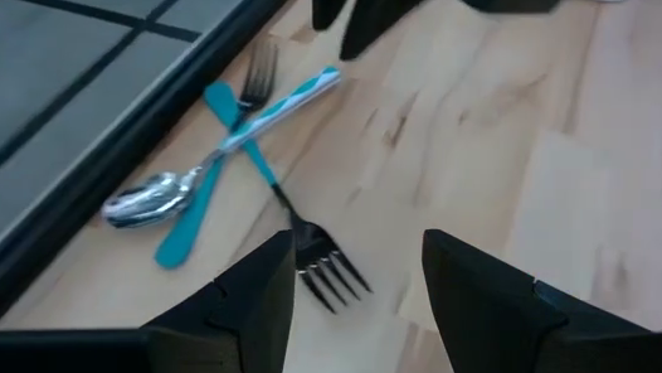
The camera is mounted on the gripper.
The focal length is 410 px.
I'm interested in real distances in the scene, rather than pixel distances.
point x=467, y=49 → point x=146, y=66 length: 171 cm
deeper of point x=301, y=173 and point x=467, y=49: point x=467, y=49
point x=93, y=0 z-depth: 207 cm
